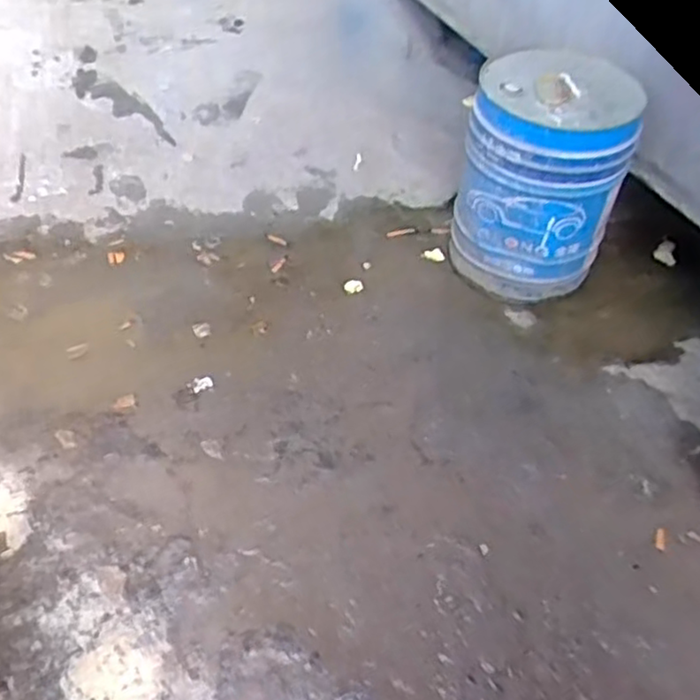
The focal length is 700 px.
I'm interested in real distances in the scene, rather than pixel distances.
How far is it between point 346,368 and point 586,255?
441 mm

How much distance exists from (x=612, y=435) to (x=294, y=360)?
19.89 inches

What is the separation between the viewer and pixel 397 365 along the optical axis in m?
1.12

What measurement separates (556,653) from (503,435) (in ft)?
1.02

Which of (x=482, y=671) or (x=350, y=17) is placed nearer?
(x=482, y=671)

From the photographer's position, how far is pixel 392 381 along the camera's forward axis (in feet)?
3.63

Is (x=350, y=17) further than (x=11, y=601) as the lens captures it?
Yes

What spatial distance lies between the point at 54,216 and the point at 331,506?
33.23 inches

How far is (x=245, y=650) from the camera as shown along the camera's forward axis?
2.756 ft

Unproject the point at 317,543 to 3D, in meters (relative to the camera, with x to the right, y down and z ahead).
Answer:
(-0.043, 0.256, 0.933)

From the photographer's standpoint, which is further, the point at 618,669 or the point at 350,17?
the point at 350,17

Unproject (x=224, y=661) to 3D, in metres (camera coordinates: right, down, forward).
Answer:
(-0.149, 0.368, 0.831)

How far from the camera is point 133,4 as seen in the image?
68.75 inches

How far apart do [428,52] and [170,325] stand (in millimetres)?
1063

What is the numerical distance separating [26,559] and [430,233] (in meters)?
0.91

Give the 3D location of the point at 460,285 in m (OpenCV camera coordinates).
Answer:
(0.202, -0.118, 1.281)

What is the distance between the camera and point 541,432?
104.2 centimetres

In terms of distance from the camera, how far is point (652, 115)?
50.92 inches

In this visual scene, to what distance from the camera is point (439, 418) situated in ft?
3.50

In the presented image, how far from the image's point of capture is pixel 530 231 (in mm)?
1136

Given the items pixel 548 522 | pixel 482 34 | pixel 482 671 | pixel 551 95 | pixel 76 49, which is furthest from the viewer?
pixel 76 49

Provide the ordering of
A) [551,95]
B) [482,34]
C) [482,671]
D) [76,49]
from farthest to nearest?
1. [76,49]
2. [482,34]
3. [551,95]
4. [482,671]

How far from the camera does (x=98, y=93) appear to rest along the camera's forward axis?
1.57 m
